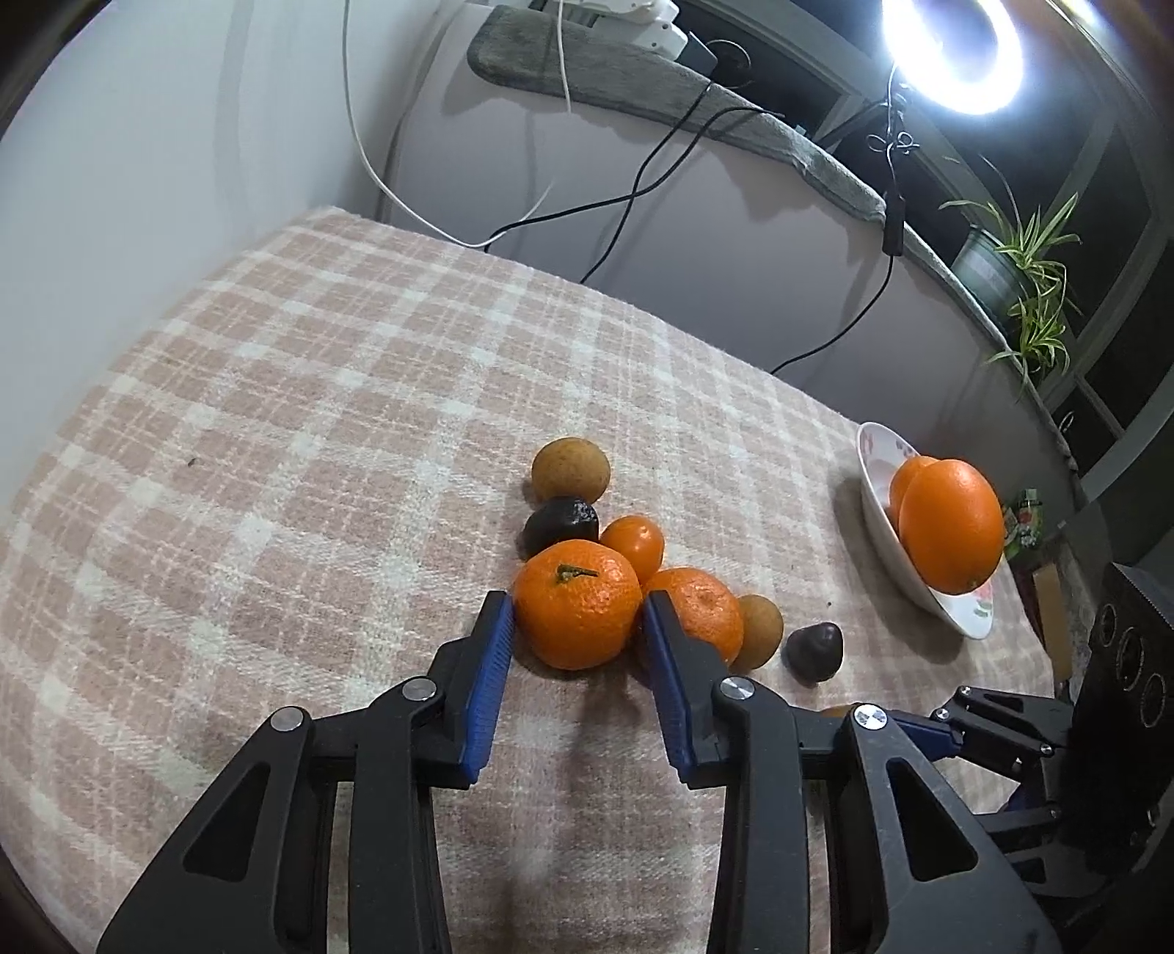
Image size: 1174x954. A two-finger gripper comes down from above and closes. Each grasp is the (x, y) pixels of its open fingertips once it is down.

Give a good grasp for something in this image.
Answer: [[769, 602], [845, 705]]

